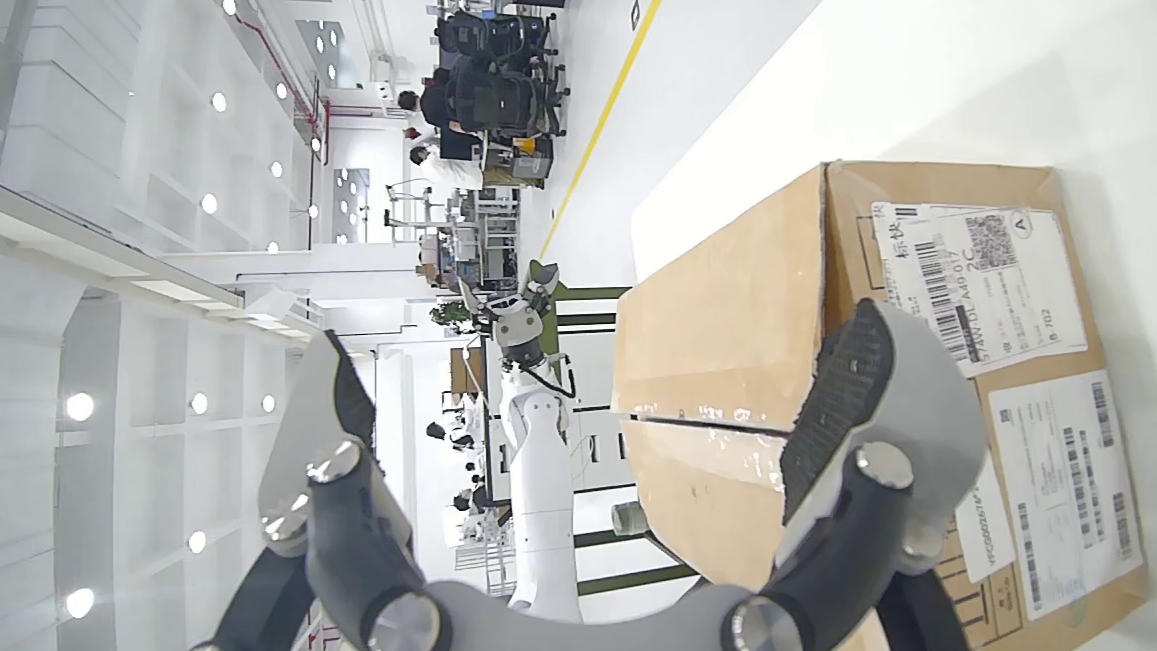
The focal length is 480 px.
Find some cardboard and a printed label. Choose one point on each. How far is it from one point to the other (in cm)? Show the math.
Cardboard: pixel (721, 337), depth ≈ 29.8 cm
Printed label: pixel (987, 275), depth ≈ 22.1 cm
Gap across the image ≈ 11.9 cm
Depth gap = 29.8 - 22.1 = 7.7 cm
Distance = √(gap across the image² + depth gap²) = √(11.9² + 7.7²) = 14.2 cm
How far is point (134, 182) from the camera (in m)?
4.02
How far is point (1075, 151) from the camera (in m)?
0.23
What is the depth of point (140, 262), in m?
4.25
